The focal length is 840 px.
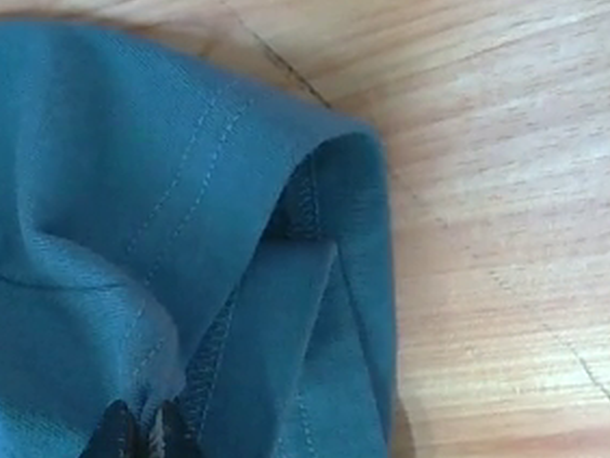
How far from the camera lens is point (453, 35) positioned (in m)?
0.161

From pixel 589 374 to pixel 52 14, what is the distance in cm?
13.3

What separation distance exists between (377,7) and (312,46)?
13 mm

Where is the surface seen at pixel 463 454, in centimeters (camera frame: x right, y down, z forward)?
(3.6, 5.2, 19.6)

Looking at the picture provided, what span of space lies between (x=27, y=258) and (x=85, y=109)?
0.107 feet

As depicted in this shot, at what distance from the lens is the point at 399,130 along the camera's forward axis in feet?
0.554

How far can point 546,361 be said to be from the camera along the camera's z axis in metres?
0.185

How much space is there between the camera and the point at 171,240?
16.1 cm

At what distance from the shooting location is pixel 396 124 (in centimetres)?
16.8

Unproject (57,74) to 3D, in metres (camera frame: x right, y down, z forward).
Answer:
(-0.048, -0.030, 0.162)

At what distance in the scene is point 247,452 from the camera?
0.527 feet

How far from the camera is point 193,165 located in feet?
0.525

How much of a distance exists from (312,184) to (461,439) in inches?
2.83

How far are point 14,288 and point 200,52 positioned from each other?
0.199 feet

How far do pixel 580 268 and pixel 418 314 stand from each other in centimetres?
3.2

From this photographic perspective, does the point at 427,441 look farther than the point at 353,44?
Yes

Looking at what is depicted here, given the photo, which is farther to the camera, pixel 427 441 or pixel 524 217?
pixel 427 441

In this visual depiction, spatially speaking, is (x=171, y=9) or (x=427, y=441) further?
(x=427, y=441)

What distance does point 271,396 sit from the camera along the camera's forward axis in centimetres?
16.3

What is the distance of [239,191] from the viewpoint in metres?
0.157

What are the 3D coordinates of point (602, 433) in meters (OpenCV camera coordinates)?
(0.063, 0.044, 0.190)
